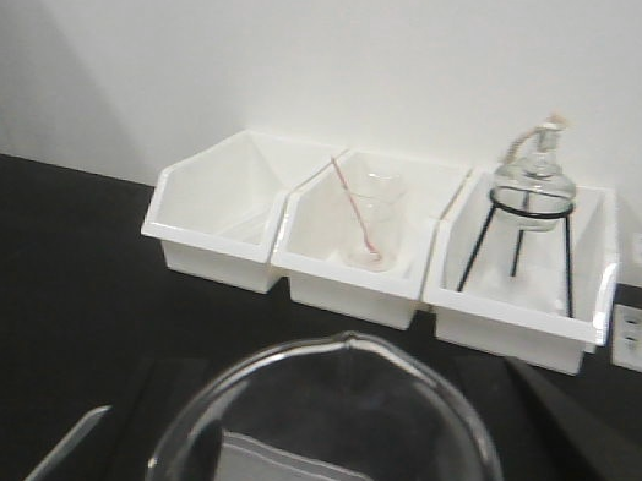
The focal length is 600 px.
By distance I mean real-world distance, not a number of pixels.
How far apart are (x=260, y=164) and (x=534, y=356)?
1.457 feet

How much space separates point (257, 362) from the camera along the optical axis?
10.8 cm

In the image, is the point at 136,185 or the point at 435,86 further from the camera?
the point at 136,185

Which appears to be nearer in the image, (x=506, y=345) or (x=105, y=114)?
(x=506, y=345)

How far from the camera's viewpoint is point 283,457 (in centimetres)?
11.0

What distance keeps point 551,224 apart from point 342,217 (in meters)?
0.24

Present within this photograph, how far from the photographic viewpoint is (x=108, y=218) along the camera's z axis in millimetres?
843

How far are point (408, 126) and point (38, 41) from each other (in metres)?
0.58

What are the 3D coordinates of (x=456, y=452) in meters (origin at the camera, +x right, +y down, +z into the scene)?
(0.022, 0.034, 0.097)

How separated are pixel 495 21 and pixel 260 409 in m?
0.65

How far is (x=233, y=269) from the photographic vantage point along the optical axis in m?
0.67

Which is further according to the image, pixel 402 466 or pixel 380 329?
pixel 380 329

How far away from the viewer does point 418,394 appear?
10.5cm

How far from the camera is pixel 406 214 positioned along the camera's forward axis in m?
0.73

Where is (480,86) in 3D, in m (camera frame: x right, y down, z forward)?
(0.183, -0.177, 0.695)

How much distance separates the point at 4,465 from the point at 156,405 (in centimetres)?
42.8

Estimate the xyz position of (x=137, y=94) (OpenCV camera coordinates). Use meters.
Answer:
(-0.267, -0.213, 0.895)

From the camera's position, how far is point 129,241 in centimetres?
78.0

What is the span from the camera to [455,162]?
2.445ft

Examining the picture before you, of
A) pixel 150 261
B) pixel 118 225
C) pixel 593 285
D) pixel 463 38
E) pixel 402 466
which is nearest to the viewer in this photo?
pixel 402 466

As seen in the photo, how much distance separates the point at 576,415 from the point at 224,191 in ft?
2.35

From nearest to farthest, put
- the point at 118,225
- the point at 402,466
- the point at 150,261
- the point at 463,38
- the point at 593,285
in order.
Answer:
the point at 402,466 → the point at 593,285 → the point at 463,38 → the point at 150,261 → the point at 118,225

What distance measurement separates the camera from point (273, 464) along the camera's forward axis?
4.34 inches
